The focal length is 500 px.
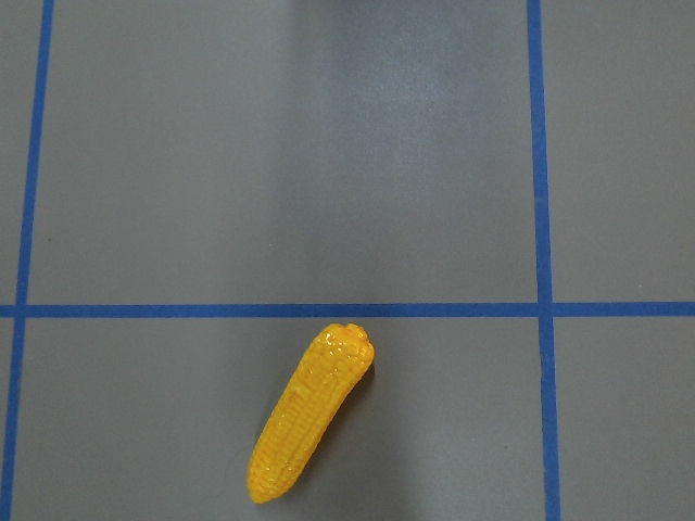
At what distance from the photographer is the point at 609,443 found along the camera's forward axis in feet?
1.13

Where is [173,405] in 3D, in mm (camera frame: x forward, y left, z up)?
(379, 132, -111)

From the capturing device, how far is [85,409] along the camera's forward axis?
0.39 meters

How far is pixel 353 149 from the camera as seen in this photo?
1.265ft

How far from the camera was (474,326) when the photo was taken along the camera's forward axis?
0.36 metres

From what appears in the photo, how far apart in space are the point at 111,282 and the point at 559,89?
37.5cm

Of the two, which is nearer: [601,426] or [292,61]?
[601,426]

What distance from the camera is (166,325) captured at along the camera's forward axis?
0.39m

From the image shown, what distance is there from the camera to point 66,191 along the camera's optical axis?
1.339ft

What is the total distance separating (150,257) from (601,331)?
1.115ft

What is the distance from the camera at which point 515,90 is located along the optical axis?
14.82 inches

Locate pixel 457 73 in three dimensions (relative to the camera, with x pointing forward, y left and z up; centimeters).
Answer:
(38.3, -8.4, 14.2)

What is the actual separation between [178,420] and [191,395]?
21mm

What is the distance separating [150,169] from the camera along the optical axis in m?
0.40

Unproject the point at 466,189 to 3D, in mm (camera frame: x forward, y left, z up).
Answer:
(372, -88, 52)

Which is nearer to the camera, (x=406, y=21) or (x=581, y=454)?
(x=581, y=454)

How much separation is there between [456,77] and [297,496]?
33.4 cm

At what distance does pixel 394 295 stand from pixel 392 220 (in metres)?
0.06

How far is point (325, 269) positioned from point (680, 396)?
26.2cm

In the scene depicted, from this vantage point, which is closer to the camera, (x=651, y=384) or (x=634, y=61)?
(x=651, y=384)

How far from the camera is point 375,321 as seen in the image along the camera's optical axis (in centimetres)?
37.0
